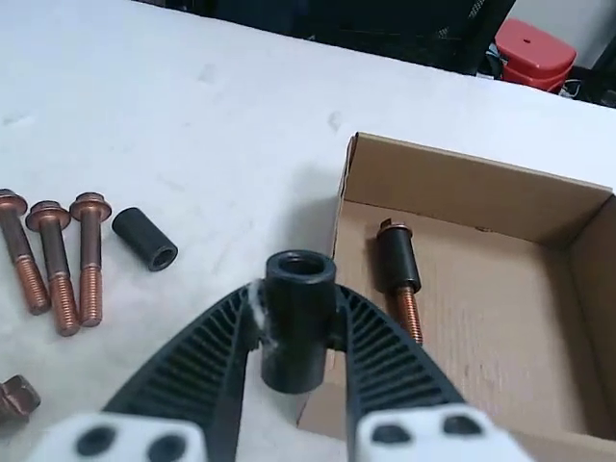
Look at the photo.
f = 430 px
Operator: The surface at column 80, row 133 or the surface at column 136, row 31: which one is farther away from the camera? Tell me briefly.
Robot: The surface at column 136, row 31, it's more distant.
Operator: closer one? the surface at column 367, row 341 / the surface at column 107, row 167
Tell me briefly.
Robot: The surface at column 367, row 341 is closer.
Operator: Is the distance from the camera to the surface at column 500, row 346 smaller than the distance from the camera to the surface at column 447, row 130?
Robot: Yes.
Operator: Work out how far the surface at column 471, row 192 is from the camera's viewpoint. I need it in cm. Tell me briefly.
Robot: It's about 29.2 cm away.
Operator: Now find how far the surface at column 367, row 341 is from the surface at column 80, row 133. I need it in cm. Tell me briefly.
Robot: Somewhere around 28.3 cm.
Operator: I need the actual distance from the surface at column 136, row 31 to the surface at column 500, row 346, not the on-screen one. I need it in cm. Tell me briefly.
Robot: roughly 40.2 cm
